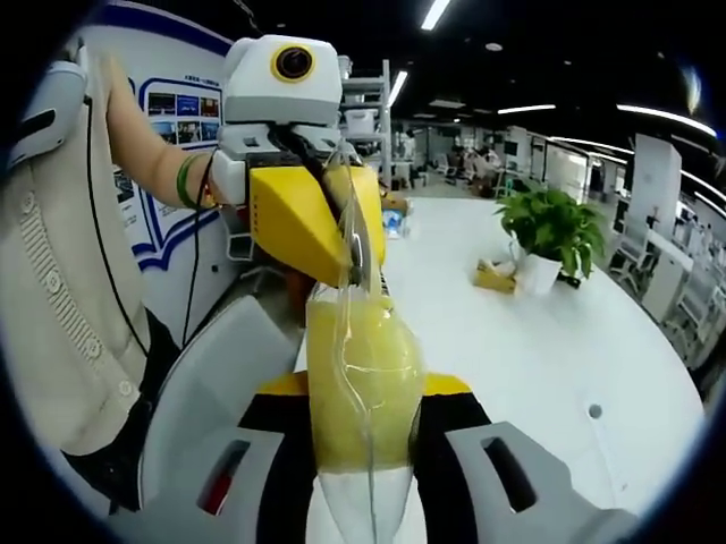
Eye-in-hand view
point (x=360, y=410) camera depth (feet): 0.2
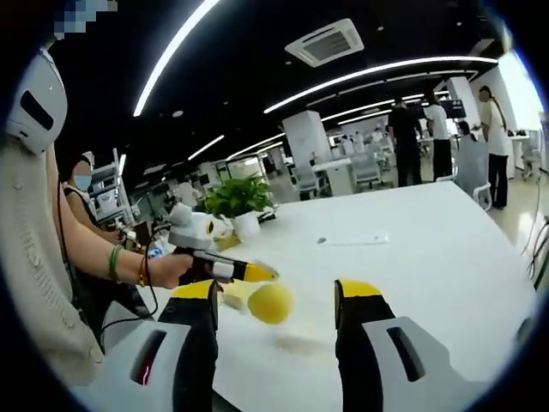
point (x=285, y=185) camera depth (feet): 17.2
